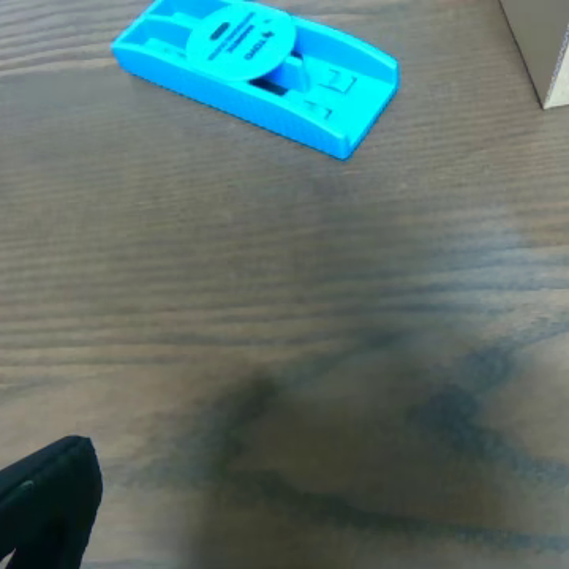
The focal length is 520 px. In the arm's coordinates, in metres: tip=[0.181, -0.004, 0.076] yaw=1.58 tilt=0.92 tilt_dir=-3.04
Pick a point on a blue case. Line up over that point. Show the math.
Blue case: at (245, 57)
Where the gripper would land: (360, 499)
Error right in the picture ≈ -0.047 m
Error up in the picture ≈ 0.186 m
Picture right, in the arm's axes = (cos(yaw), sin(yaw)) = (cos(1.58), sin(1.58)) = (-0.009, 1.000)
Picture up, in the arm's axes = (-sin(yaw), cos(yaw)) = (-1.000, -0.009)
Move = error right · picture right + error up · picture up = -0.047 · (-0.009, 1.000) + 0.186 · (-1.000, -0.009) = (-0.186, -0.049) m
Goal = tip + move = (0.181, -0.004) + (-0.186, -0.049) = (-0.005, -0.053) m
Length of the move = √((-0.186)² + (-0.049)²) = 0.192 m
Lined up before moving (within 0.02 m)? 0.192 ≥ 0.02, so no
